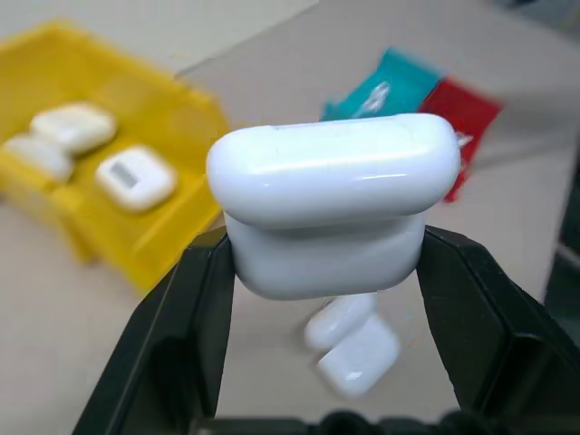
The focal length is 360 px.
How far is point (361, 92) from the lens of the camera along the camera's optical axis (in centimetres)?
38.3

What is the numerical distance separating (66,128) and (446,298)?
286 mm

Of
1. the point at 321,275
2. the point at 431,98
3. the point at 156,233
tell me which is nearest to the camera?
the point at 321,275

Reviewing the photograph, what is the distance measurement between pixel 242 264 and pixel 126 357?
0.034 m

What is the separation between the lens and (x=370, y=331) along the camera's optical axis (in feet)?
0.739

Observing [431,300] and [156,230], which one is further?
[156,230]

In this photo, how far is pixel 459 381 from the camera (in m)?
0.073

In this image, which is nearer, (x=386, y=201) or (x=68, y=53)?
(x=386, y=201)

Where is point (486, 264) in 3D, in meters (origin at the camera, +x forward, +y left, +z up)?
(0.073, -0.040, -0.009)

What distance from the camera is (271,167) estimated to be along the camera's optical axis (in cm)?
6.8

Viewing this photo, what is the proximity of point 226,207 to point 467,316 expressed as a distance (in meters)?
0.053

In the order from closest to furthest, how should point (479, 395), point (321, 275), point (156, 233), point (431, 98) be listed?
point (479, 395), point (321, 275), point (156, 233), point (431, 98)

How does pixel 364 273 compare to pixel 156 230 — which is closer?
pixel 364 273

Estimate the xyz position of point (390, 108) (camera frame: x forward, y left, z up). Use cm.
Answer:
(37.0, -10.4, 11.5)

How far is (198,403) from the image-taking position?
0.066 metres

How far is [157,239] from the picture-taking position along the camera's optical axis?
21.6 cm

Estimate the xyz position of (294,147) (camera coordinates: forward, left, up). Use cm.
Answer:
(7.0, -0.1, 1.4)

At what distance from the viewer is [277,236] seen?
0.080 m

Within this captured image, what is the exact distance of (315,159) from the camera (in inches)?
2.70

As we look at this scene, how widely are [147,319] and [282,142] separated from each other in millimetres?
42

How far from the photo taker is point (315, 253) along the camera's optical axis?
0.272 ft

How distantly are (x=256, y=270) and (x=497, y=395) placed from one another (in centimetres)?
5.4

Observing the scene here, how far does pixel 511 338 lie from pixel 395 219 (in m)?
0.032
